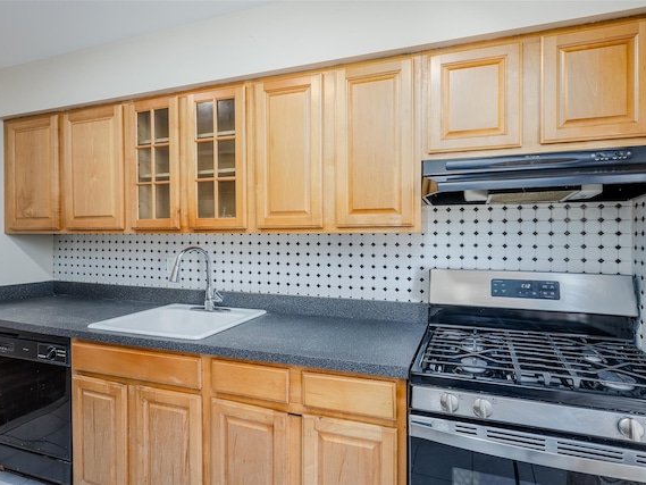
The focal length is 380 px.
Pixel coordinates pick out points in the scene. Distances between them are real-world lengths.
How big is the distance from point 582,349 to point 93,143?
260 centimetres

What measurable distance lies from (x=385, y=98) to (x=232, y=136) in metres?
0.76

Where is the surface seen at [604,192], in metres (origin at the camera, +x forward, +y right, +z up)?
(1.45, 1.07, 0.19)

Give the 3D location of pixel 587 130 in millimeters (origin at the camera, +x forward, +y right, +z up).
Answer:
(1367, 941, 400)

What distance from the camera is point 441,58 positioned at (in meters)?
1.53

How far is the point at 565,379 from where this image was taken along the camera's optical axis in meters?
1.16

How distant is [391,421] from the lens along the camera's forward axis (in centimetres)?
129

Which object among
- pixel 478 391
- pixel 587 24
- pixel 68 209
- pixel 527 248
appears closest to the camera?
pixel 478 391

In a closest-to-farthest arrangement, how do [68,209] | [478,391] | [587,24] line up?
[478,391]
[587,24]
[68,209]

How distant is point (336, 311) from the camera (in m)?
1.99

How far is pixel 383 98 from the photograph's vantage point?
63.3 inches

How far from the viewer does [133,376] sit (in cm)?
165

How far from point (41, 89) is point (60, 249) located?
109 cm

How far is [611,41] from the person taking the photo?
1.35 m

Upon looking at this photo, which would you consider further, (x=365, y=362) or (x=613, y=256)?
(x=613, y=256)

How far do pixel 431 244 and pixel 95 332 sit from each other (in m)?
1.59

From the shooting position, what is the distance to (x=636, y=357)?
1.38 meters

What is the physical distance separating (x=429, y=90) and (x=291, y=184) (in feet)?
2.31

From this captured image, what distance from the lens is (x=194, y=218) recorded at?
6.42ft

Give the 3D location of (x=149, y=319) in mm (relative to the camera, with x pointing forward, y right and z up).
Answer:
(2082, -946, -421)

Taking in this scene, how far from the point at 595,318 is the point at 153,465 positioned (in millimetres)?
1953

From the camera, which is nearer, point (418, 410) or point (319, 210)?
point (418, 410)
